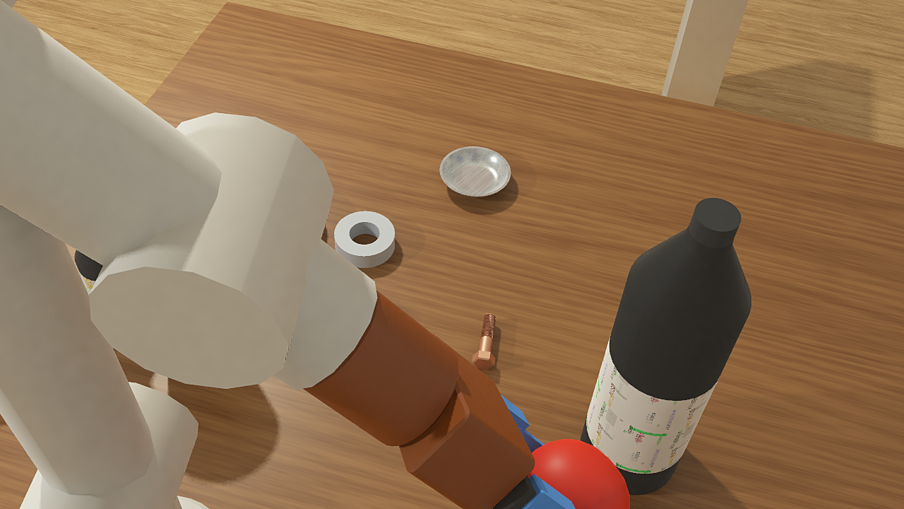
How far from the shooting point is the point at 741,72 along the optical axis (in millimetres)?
2568

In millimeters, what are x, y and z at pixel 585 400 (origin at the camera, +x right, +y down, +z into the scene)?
(125, 137, 866)

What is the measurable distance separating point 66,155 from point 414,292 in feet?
1.974

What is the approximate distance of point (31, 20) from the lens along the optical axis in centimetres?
258.5

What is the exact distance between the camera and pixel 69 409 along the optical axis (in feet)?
1.613

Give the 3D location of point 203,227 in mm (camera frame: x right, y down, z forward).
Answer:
(-104, -11, 385)

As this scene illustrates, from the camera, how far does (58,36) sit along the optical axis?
254.5 centimetres

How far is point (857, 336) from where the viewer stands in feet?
3.048

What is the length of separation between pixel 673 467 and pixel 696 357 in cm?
18.3

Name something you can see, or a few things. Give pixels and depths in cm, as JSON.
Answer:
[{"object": "bowl", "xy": [474, 171], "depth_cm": 105.4}]

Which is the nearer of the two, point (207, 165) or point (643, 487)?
point (207, 165)

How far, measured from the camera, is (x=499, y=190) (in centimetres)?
101.8

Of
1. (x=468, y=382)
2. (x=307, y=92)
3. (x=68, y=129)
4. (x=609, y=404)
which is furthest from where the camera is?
(x=307, y=92)

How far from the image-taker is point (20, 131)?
345 millimetres

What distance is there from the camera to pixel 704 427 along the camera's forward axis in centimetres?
85.3

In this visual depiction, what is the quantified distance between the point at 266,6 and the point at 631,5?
1075mm

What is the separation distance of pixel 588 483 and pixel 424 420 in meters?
0.118

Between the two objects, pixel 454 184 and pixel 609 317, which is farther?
pixel 454 184
